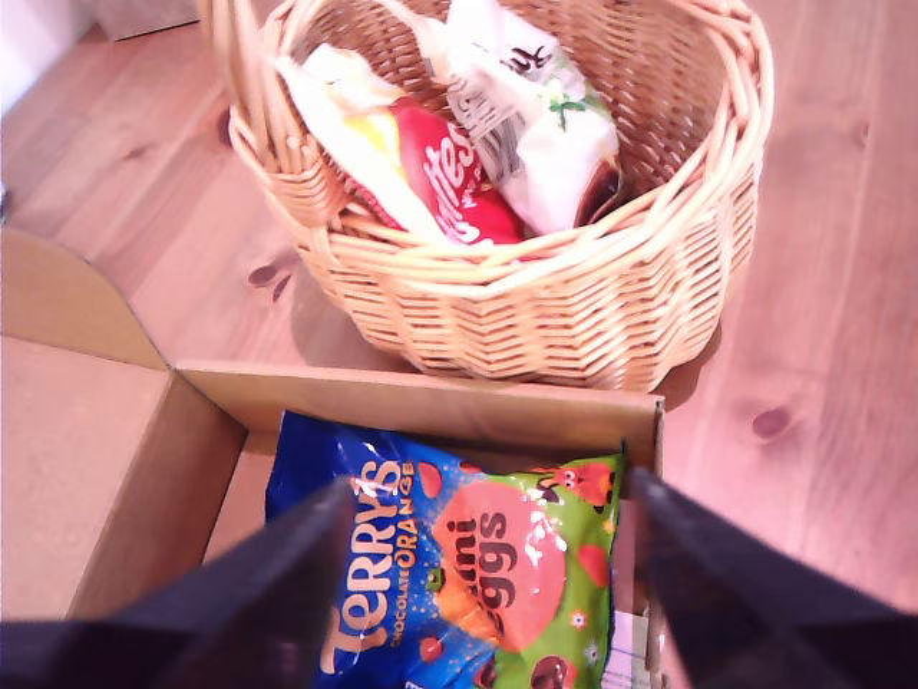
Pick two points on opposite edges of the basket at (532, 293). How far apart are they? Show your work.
Physical span ≈ 17.9 cm
Opposite edges: (267, 195), (758, 195)
Apparent span = 758 - 267 = 491 px
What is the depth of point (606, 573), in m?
0.23
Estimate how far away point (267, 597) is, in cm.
9.3
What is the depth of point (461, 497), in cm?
25.0
